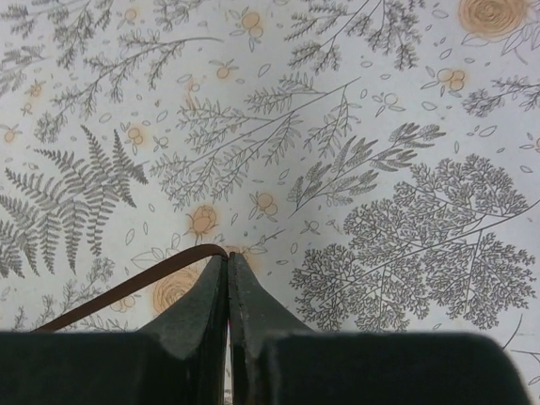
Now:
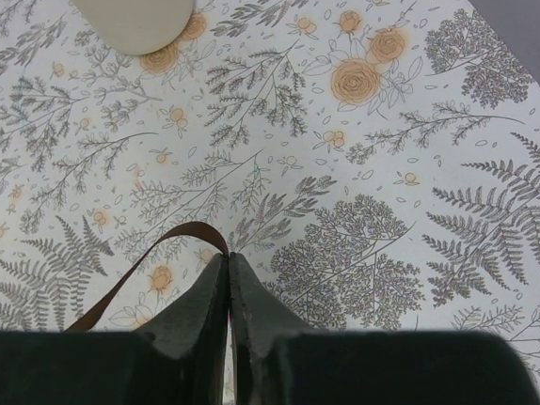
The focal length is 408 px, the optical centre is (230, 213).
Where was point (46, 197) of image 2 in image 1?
[72, 101]
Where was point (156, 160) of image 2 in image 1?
[216, 74]
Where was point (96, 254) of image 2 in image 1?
[125, 179]
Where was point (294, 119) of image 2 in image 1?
[403, 48]
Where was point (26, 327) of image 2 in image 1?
[30, 254]
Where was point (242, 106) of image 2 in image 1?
[337, 21]
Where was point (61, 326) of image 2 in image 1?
[72, 259]
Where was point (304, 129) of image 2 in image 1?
[414, 61]
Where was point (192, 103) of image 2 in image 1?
[272, 9]
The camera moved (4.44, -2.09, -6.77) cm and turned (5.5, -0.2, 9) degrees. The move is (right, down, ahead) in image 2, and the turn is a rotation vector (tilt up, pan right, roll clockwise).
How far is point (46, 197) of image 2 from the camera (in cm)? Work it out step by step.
Match in image 1: (72, 101)
Lens distortion: small
With the camera's turn undone = (72, 101) rotated by (-5.5, 0.2, -9) degrees = (64, 167)
Parallax in y = 167 - 197 = -30 px
Pixels from centre = 167 - 213 = -46 px
Depth = (focal length * move down - pixels from centre * move ahead) / parallax = (408 * (-2.09) - (-46) * (-6.77)) / (-30) = (-852.72 - 311.42) / (-30) = -1164.14 / (-30) = 38.8 cm
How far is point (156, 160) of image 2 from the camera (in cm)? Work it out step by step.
Match in image 1: (216, 74)
Lens distortion: small
With the camera's turn undone = (216, 74) rotated by (-5.5, 0.2, -9) degrees = (200, 120)
Parallax in x = 200 - 156 = 44 px
Pixels from centre = 200 - 230 = -30 px
Depth = (focal length * move right - pixels from centre * move ahead) / parallax = (408 * 4.44 - (-30) * (-6.77)) / 44 = (1811.52 - 203.1) / 44 = 1608.42 / 44 = 36.6 cm
